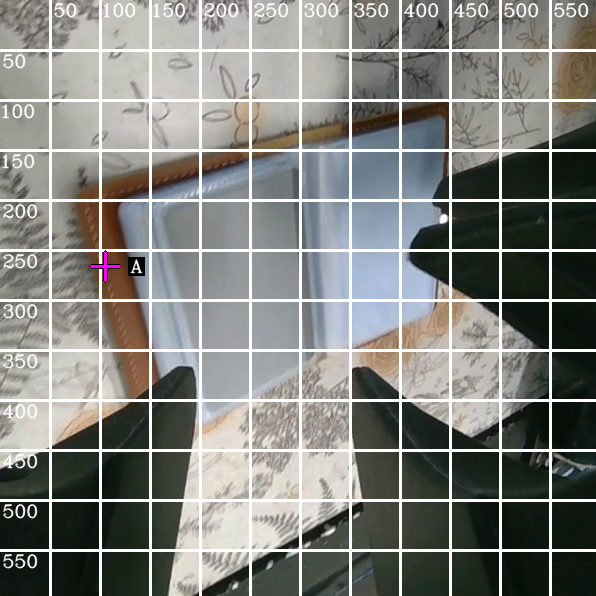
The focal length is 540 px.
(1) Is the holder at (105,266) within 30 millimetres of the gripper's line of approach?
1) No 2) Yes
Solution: 1
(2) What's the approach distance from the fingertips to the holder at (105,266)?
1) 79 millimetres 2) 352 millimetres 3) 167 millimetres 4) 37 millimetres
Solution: 4
